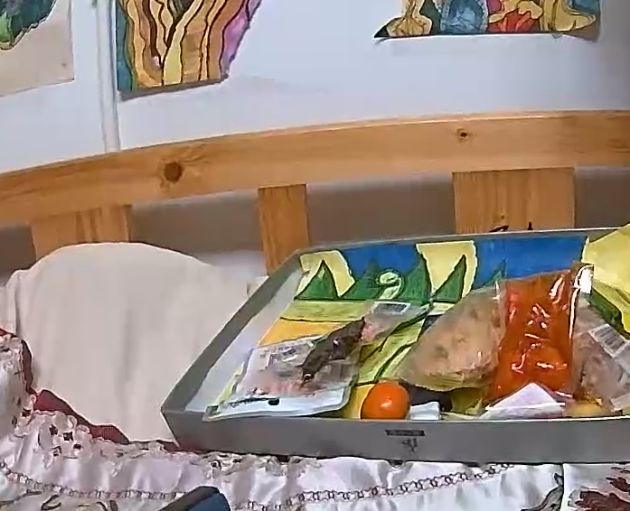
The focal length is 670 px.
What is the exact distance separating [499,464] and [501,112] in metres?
0.373

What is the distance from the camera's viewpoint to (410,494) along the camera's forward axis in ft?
1.180

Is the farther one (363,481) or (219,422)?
(219,422)

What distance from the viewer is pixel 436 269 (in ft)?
1.942

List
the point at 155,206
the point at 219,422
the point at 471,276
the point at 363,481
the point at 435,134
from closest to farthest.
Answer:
the point at 363,481 → the point at 219,422 → the point at 471,276 → the point at 435,134 → the point at 155,206

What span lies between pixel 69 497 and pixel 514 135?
493mm

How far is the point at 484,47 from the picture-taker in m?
0.672

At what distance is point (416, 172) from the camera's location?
2.093 ft

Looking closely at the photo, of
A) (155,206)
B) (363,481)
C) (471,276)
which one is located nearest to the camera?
(363,481)

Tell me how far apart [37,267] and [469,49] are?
493 millimetres

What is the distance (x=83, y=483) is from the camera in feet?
1.395

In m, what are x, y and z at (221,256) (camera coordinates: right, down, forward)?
(-0.097, 0.000, 0.698)

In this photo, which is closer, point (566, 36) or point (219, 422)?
point (219, 422)

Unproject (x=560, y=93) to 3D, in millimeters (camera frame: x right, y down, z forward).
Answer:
(253, -177, 670)

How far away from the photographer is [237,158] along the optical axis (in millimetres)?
656

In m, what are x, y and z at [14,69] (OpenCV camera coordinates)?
(-0.366, -0.226, 0.732)

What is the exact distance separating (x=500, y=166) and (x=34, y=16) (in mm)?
556

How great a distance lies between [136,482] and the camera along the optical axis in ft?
1.364

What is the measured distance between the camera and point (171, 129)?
728 mm

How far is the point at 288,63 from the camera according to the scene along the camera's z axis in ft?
2.297

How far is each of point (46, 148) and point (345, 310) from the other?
417mm

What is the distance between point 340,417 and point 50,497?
0.209 meters
